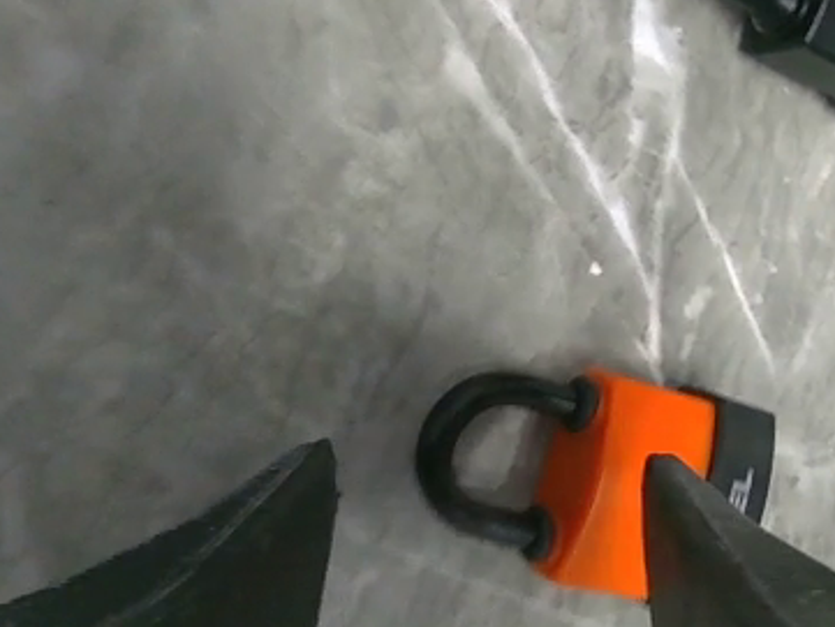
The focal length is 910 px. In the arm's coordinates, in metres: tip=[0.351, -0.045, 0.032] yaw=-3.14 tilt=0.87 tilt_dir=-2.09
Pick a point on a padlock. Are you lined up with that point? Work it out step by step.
Padlock: pixel (579, 533)
Where the gripper would land if lowered straight down: (449, 450)
Offset right in the picture ≈ 0.022 m
Offset up in the picture ≈ -0.016 m
Picture right, in the arm's axes = (cos(yaw), sin(yaw)) = (cos(-3.14), sin(-3.14)) = (-1.000, -0.002)
Picture up, in the arm's axes = (-sin(yaw), cos(yaw)) = (0.002, -1.000)
Move = offset right × picture right + offset up × picture up = 0.022 × (-1.000, -0.002) + (-0.016) × (0.002, -1.000) = (-0.022, 0.016) m
Target = tip + move = (0.351, -0.045) + (-0.022, 0.016) = (0.329, -0.029) m
Length of the move = √((-0.022)² + 0.016²) = 0.027 m
Lined up (within 0.02 m)? 0.027 ≥ 0.02, so no
